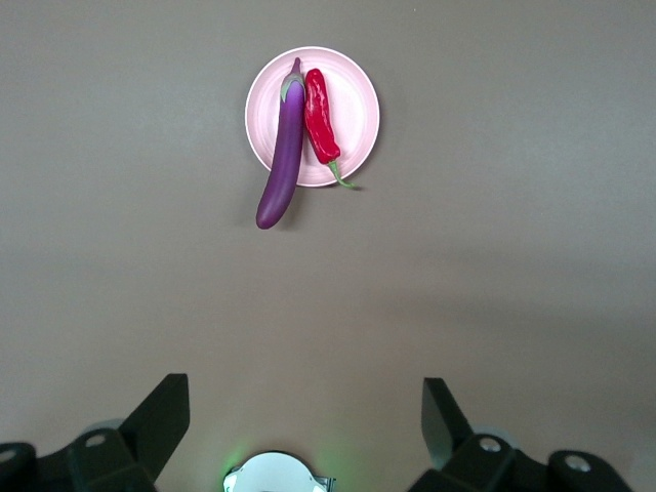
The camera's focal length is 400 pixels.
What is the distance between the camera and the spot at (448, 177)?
approx. 0.612m
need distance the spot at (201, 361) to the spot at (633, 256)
approx. 0.730m
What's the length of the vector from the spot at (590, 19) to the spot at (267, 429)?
approx. 0.823m
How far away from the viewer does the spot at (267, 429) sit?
approx. 0.706m
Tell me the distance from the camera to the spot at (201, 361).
approx. 0.687m
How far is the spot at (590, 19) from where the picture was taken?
approx. 0.563m
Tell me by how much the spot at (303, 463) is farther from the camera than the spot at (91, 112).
approx. 0.099m
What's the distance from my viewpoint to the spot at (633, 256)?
approx. 0.622m
